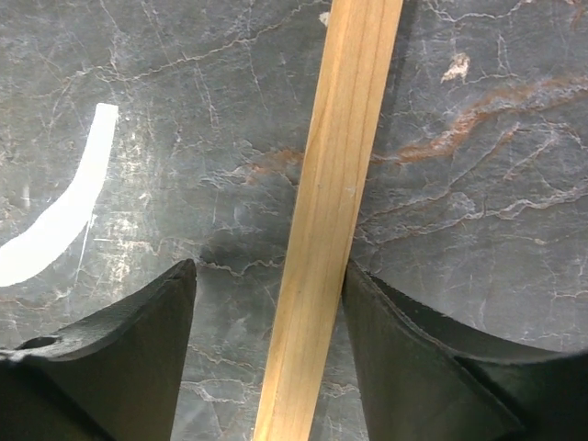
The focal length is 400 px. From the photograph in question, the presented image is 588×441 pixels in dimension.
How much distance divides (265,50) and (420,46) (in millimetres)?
53

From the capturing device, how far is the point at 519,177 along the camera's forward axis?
0.146 meters

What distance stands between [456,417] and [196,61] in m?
0.133

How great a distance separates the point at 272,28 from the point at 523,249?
121mm

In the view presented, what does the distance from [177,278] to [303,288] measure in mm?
45

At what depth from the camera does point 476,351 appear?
0.068m

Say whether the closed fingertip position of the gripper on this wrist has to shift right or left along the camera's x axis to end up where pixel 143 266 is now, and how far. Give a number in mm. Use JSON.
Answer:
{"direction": "left", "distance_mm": 51}

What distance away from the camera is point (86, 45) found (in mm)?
141

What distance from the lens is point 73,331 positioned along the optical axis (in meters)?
0.079

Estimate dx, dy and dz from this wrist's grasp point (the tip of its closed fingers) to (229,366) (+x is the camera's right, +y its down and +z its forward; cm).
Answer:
(-1.7, 4.3, 1.5)

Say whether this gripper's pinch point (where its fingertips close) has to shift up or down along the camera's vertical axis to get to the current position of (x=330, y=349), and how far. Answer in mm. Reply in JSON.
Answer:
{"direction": "down", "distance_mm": 34}

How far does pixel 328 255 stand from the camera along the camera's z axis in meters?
0.140

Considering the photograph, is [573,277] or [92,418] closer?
[92,418]

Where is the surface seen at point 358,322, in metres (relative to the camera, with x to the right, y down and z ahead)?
(0.019, 0.031, 0.121)

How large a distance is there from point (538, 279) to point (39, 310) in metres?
0.200

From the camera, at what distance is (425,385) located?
0.070 meters

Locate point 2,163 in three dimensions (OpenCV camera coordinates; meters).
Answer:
(-0.116, -0.022, 0.150)

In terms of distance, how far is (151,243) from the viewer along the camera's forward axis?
0.507 ft

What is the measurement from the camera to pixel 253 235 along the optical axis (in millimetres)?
153

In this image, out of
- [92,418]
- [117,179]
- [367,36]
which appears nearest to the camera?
[92,418]

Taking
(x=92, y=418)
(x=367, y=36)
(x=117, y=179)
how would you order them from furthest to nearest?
(x=117, y=179) > (x=367, y=36) > (x=92, y=418)

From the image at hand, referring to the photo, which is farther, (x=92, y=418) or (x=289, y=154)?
(x=289, y=154)

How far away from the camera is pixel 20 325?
163mm

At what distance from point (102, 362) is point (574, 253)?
6.32 inches

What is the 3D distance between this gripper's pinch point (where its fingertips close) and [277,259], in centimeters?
0.7

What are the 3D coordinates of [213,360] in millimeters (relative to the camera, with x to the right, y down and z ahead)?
(-34, 59, 163)
